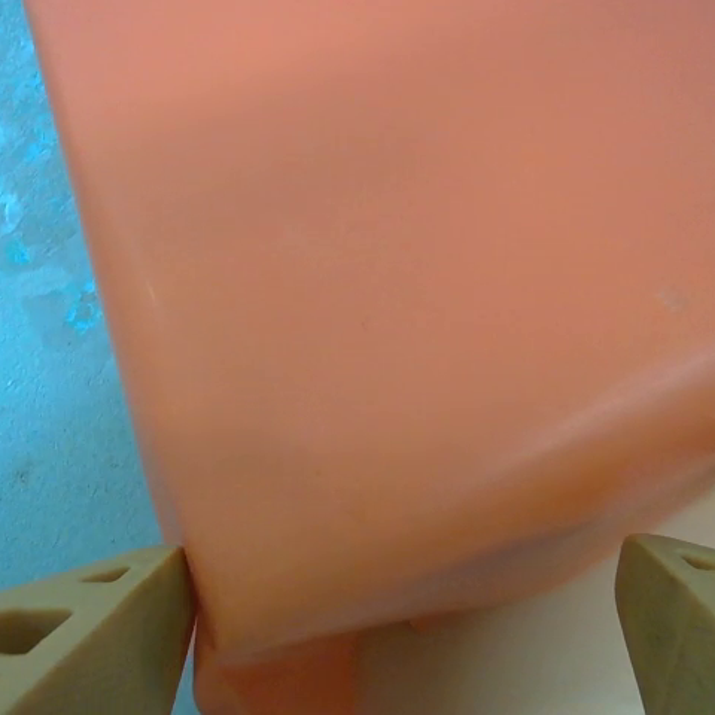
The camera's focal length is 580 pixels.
* **hand-cam up/down offset from the gripper axis to the paper at (417, 298):** up by 4.0 centimetres
* **end effector to the paper at (417, 298) axial:** 1.6 centimetres
